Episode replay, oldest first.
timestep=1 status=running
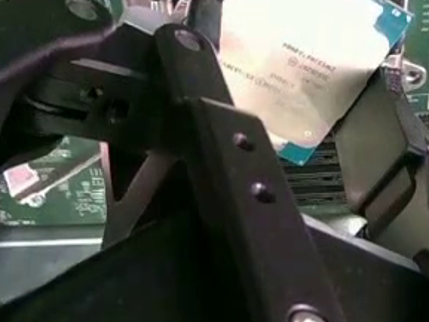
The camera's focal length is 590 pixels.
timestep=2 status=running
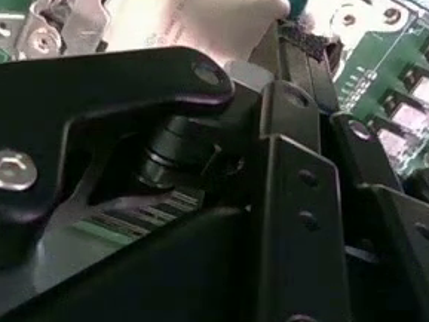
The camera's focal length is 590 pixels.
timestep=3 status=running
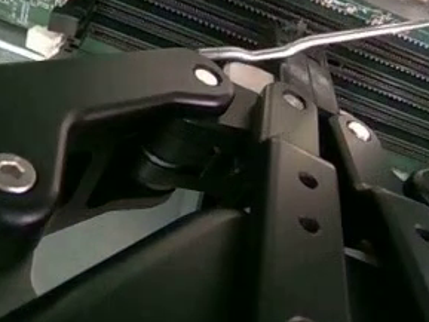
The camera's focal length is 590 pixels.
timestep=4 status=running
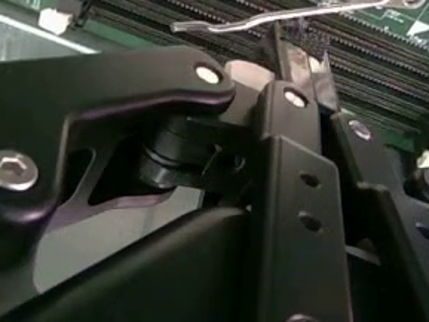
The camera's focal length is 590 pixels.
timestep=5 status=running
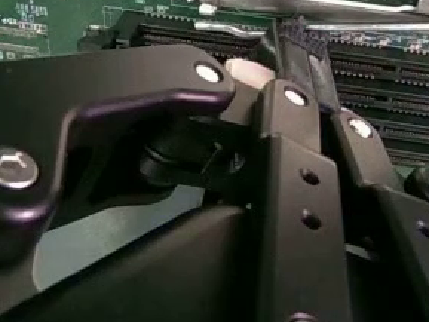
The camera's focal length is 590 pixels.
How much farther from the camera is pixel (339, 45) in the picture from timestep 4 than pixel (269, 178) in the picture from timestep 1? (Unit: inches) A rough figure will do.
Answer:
4
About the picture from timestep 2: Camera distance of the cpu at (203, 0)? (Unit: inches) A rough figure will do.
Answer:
6
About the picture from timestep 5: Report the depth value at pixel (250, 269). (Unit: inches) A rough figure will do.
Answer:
3
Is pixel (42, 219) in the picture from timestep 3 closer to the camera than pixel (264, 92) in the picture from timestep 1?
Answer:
yes
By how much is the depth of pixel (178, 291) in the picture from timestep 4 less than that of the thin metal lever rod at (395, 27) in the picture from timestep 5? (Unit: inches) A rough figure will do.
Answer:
3
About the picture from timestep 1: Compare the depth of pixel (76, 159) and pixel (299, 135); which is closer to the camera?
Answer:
pixel (299, 135)
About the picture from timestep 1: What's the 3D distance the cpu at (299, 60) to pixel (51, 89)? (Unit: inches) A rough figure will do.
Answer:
3
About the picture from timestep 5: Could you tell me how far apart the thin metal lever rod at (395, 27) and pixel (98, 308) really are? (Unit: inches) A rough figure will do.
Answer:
4
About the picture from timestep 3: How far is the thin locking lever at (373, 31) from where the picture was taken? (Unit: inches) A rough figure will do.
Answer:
6
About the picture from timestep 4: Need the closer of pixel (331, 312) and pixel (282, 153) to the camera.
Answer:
pixel (331, 312)
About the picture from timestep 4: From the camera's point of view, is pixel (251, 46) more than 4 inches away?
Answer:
yes
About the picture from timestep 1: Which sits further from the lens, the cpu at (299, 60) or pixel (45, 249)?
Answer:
pixel (45, 249)
